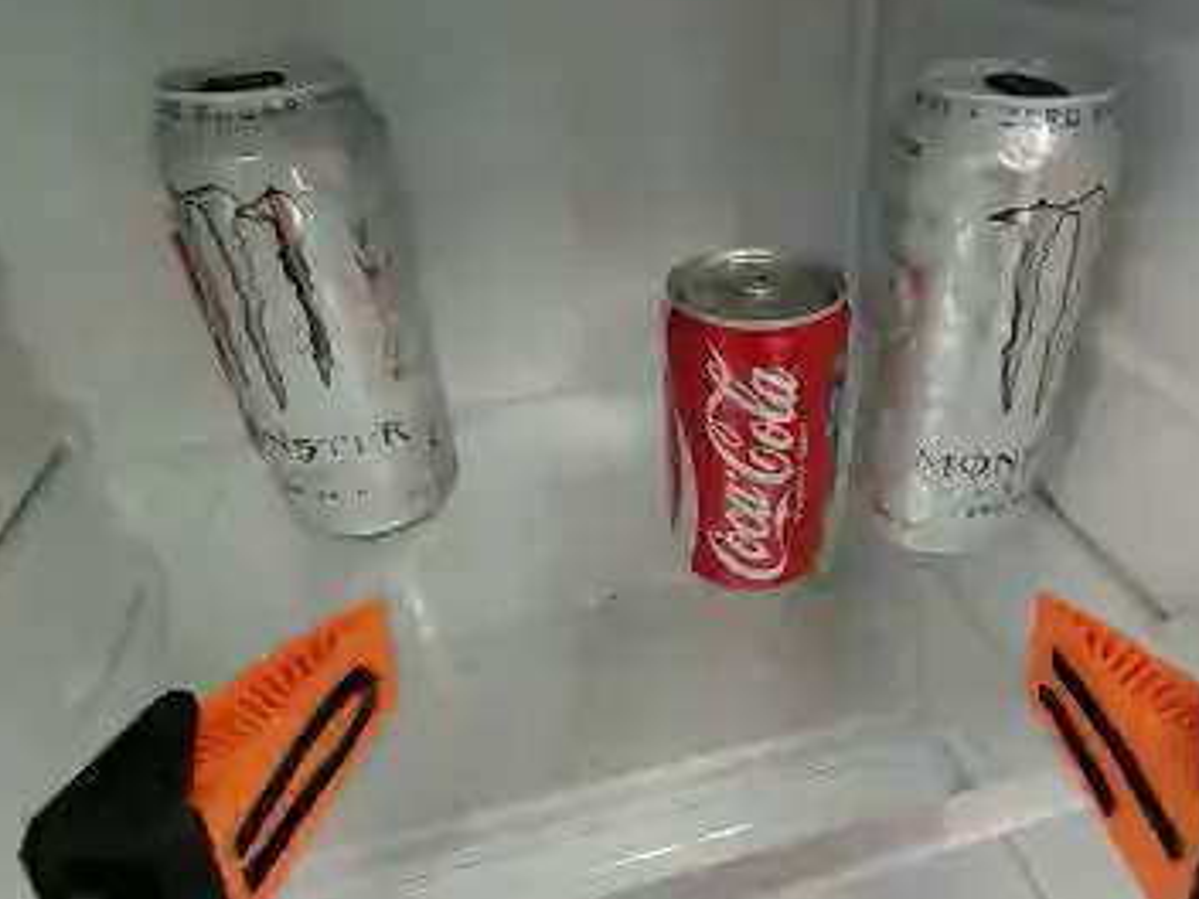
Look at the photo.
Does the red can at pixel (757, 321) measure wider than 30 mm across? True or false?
True
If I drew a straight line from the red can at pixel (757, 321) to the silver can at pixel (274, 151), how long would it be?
142 mm
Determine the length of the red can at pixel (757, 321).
111 mm
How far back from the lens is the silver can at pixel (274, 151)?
223 mm
